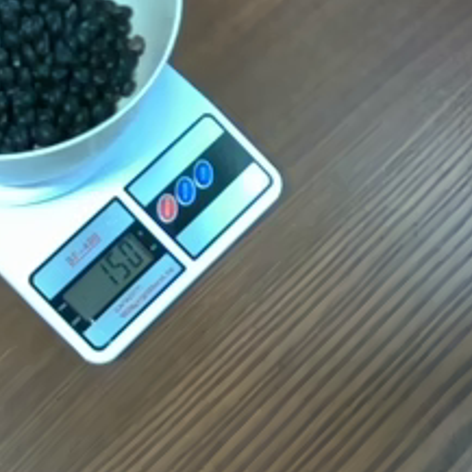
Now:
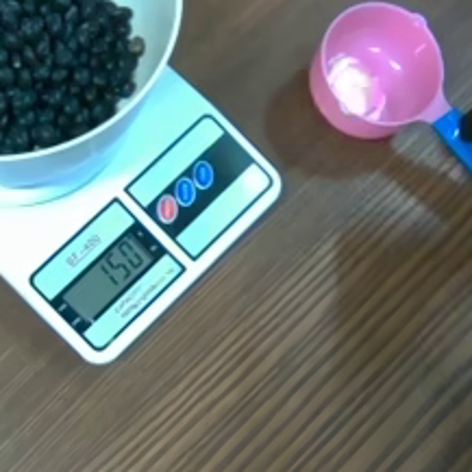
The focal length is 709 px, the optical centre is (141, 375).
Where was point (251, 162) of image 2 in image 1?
[251, 161]
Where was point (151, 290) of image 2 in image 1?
[151, 289]
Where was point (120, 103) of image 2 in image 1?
[120, 102]
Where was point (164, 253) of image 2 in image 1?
[164, 252]
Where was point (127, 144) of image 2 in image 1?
[127, 143]
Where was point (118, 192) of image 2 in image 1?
[118, 191]
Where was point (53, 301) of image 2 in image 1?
[52, 300]
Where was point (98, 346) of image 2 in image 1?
[98, 346]
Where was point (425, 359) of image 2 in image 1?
[425, 359]
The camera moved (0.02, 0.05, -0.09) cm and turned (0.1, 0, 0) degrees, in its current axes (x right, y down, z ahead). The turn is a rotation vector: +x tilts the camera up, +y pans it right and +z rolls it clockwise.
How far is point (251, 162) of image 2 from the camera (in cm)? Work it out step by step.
In image 1: (251, 161)
Lens distortion: small
Corrected for the turn = (251, 161) rotated by (-0.1, 0, 0) degrees = (251, 162)
Shift in x = 251 − 251 = 0 px, too small to triangulate
Depth by eye ≈ 39.6 cm
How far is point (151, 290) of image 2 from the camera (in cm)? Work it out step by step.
In image 1: (151, 289)
Lens distortion: small
Corrected for the turn = (151, 289) rotated by (-0.1, 0, 0) degrees = (151, 290)
Shift in x = 151 − 151 = 0 px, too small to triangulate
Depth by eye ≈ 38.2 cm
